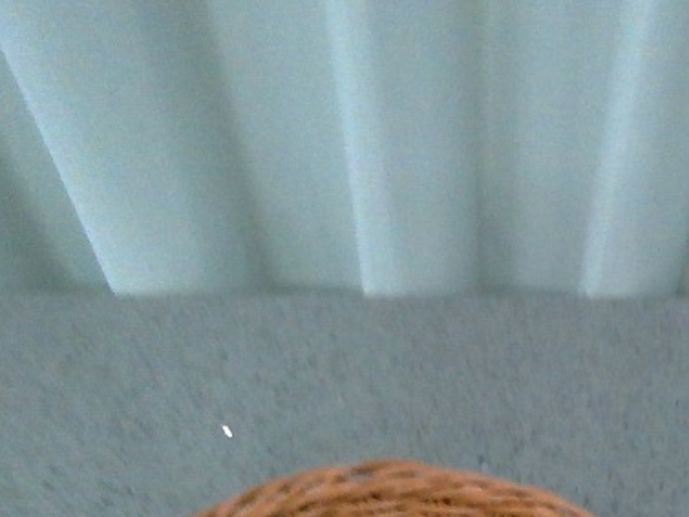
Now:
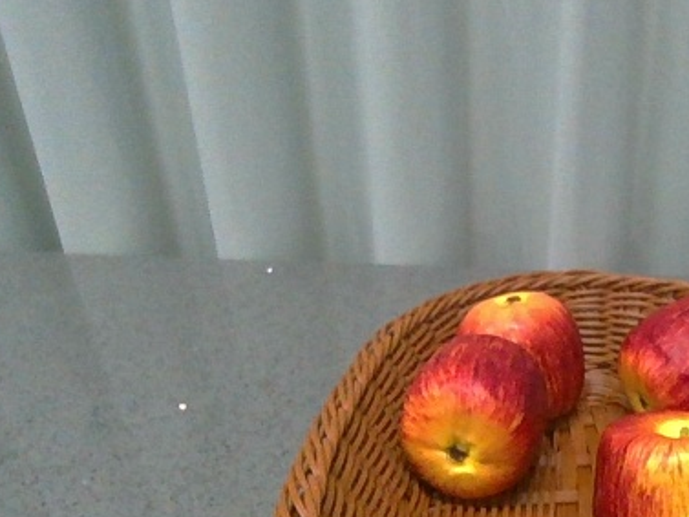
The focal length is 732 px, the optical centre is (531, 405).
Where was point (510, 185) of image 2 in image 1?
[297, 176]
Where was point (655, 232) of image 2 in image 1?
[517, 232]
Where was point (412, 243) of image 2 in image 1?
[161, 270]
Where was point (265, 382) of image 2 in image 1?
out of view
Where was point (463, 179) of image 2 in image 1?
[222, 171]
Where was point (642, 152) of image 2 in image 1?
[489, 126]
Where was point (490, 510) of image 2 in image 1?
out of view
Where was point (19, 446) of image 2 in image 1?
out of view
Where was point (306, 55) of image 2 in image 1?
out of view
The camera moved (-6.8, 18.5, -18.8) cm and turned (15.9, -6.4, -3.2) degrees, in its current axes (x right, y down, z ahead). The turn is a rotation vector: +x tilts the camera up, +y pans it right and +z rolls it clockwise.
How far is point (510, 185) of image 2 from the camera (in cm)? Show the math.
In image 1: (297, 176)
Lens distortion: small
Without the rotation = (297, 176) rotated by (-15.9, 6.4, 3.2) degrees = (400, 380)
Disparity in y = 380 - 185 = 195 px
Pixels from centre = 380 - 405 = -25 px
Depth = (focal length * move down - pixels from centre * move ahead) / disparity = (732 * 18.5 - (-25) * (-18.8)) / 195 = (13542 - 470) / 195 = 13072 / 195 = 67.0 cm
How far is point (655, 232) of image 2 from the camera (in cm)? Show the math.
In image 1: (517, 232)
Lens distortion: small
Without the rotation = (517, 232) rotated by (-15.9, 6.4, 3.2) degrees = (603, 440)
Disparity in y = 440 - 232 = 208 px
Pixels from centre = 440 - 405 = 35 px
Depth = (focal length * move down - pixels from centre * move ahead) / disparity = (732 * 18.5 - 35 * (-18.8)) / 208 = (13542 - (-658)) / 208 = 14200 / 208 = 68.3 cm
